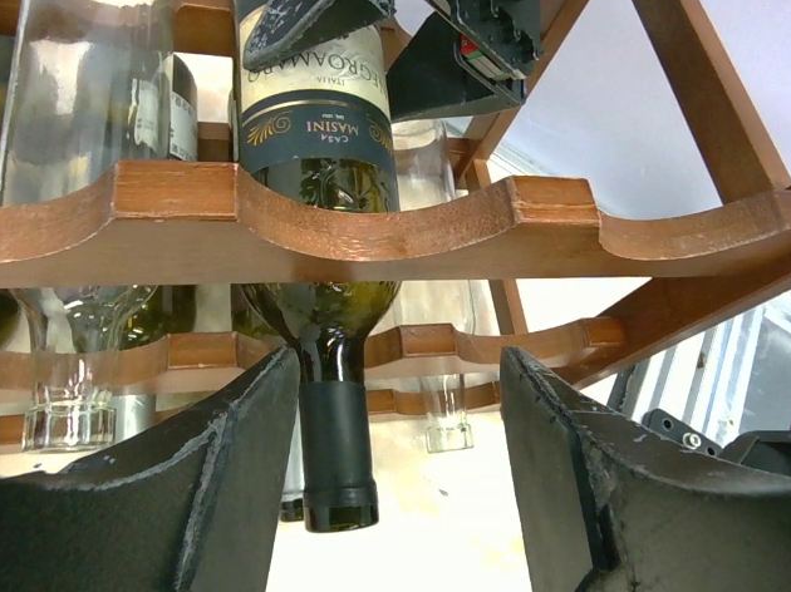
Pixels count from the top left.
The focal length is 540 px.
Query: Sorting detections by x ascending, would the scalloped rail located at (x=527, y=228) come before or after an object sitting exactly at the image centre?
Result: after
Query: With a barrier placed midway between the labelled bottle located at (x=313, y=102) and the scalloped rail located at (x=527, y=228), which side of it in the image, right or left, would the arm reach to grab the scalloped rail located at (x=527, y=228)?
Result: right
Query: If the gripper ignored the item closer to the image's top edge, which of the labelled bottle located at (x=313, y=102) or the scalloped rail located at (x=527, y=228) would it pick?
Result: the scalloped rail
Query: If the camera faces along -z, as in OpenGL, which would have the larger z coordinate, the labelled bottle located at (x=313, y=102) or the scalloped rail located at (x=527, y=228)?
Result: the scalloped rail
